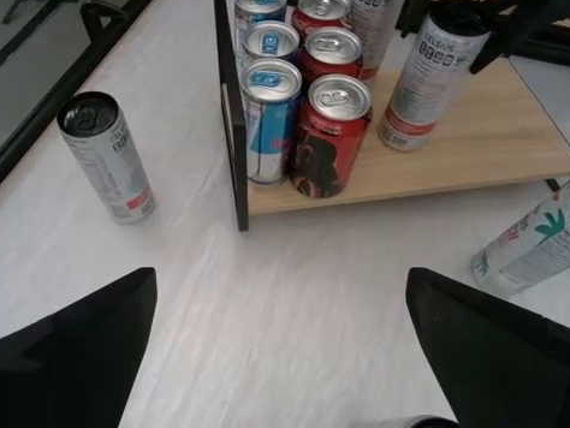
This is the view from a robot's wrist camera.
### If the white can at <569, 230> started tipping sideways toward the Coke can at <320, 17>, which side of the white can at <569, 230>, right or left as the camera sees it, would need a brace?
[A] right [B] left
B

### Does a tool sliding straight from the Coke can at <320, 17> to the white can at <569, 230> move toward the image's left edge?
[A] yes [B] no
B

